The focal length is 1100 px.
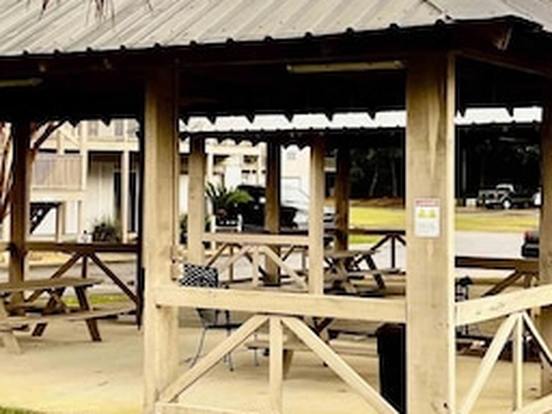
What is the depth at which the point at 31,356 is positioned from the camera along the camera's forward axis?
11349mm

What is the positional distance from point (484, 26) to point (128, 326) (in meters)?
8.68

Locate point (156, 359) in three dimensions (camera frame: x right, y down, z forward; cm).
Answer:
(-87, 110, 807)

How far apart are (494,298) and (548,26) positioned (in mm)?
1960

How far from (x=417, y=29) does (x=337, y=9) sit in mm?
743

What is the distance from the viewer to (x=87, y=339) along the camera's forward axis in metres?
12.7

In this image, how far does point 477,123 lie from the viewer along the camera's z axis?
52.2 feet

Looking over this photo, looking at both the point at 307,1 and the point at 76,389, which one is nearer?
the point at 307,1

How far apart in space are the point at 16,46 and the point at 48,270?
64.1 ft

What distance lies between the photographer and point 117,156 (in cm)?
3664

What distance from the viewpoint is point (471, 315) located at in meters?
7.28

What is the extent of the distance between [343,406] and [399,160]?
144ft

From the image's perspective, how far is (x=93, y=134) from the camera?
112 feet

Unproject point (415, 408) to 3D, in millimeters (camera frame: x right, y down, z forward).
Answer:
(883, 1277, 7061)

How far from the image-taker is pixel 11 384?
9.74 metres

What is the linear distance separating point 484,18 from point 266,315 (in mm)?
2603

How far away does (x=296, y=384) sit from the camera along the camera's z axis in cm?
989

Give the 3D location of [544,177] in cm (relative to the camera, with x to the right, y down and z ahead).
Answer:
(211, -23, 869)

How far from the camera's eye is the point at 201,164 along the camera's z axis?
18.4m
